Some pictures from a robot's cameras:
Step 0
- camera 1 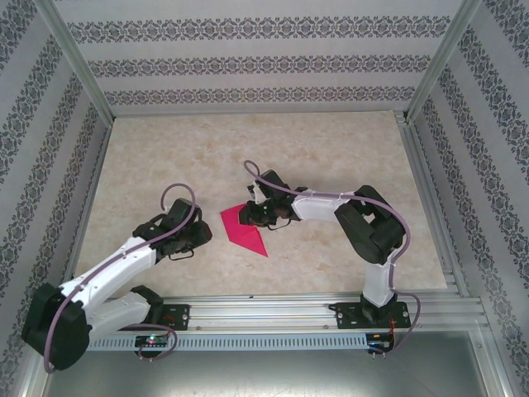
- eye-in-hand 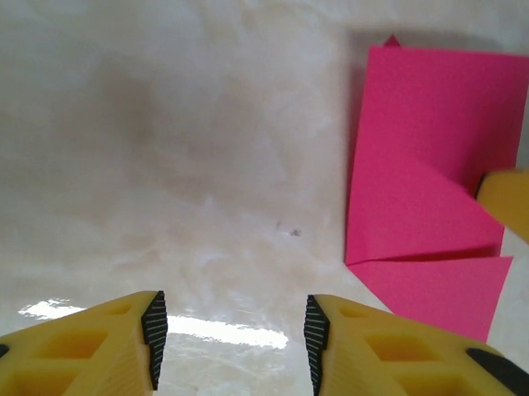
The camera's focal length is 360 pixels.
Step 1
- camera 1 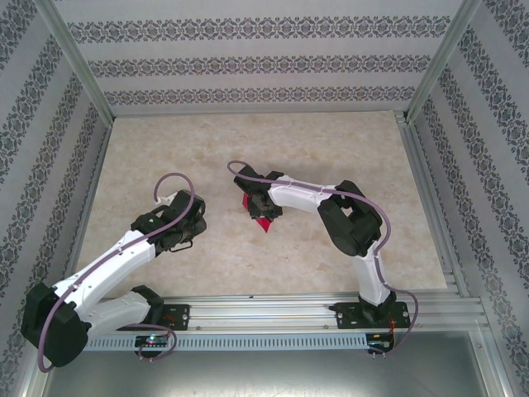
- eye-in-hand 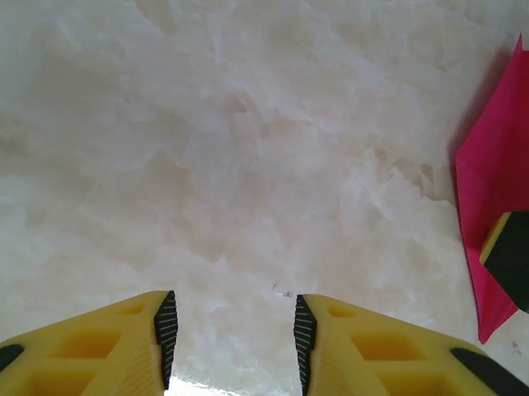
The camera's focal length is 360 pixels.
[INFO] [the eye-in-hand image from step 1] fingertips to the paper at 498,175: 240 mm.
